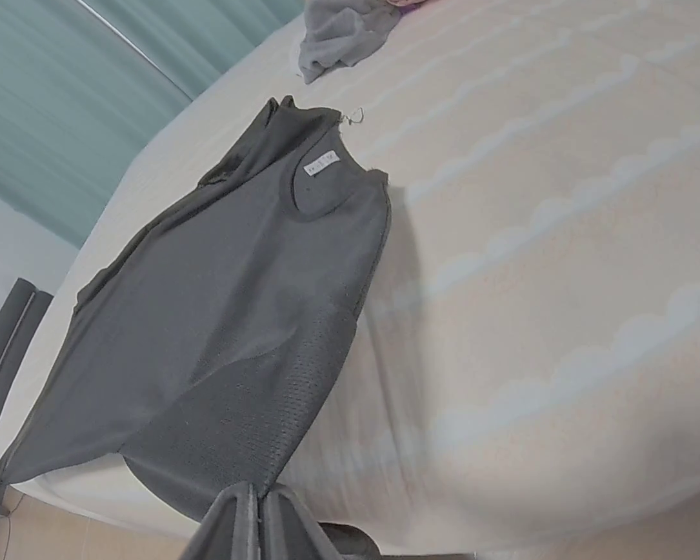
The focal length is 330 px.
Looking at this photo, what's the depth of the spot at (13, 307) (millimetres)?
1482 millimetres.

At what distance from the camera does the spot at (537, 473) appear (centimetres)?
12 centimetres.

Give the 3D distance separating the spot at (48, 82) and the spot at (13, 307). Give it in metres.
1.49 metres.

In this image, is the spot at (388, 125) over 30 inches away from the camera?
No.

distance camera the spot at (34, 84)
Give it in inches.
46 inches.

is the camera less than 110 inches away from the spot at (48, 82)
Yes.

